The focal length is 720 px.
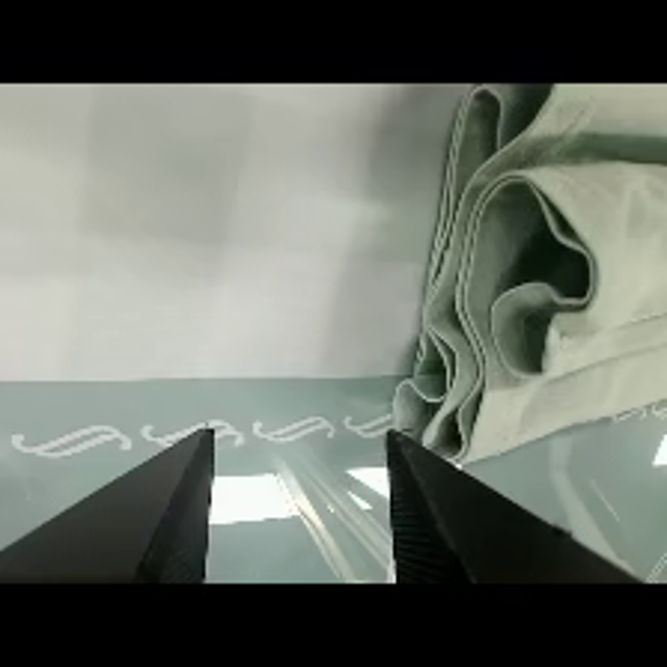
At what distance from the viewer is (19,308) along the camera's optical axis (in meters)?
0.173

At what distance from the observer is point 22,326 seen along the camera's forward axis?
175 mm

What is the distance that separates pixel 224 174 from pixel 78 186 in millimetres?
37

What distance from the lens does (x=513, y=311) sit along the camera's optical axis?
0.202 meters

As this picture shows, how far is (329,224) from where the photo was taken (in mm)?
206

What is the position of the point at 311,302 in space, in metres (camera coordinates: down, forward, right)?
(-0.013, 0.214, 0.000)

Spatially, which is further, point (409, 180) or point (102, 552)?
point (409, 180)

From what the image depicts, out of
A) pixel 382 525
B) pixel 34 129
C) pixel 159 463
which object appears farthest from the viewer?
pixel 382 525

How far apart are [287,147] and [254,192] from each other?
0.015 m

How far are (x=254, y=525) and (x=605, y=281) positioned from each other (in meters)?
0.133

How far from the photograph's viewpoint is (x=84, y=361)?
18.7cm

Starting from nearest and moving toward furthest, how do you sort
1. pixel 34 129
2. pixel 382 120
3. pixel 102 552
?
pixel 102 552
pixel 34 129
pixel 382 120

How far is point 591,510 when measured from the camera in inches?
13.33

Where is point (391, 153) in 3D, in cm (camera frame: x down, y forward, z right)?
(-5.6, 20.7, 2.3)

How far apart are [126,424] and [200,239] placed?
56mm

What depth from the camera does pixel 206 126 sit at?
17.8 centimetres

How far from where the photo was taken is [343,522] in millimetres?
259

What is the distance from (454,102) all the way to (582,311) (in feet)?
0.238

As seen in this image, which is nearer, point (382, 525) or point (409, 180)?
point (409, 180)

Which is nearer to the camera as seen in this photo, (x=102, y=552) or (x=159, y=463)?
(x=102, y=552)

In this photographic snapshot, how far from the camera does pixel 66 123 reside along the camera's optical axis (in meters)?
0.162

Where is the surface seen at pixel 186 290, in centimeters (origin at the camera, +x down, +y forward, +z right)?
(-1.5, 19.3, -3.4)
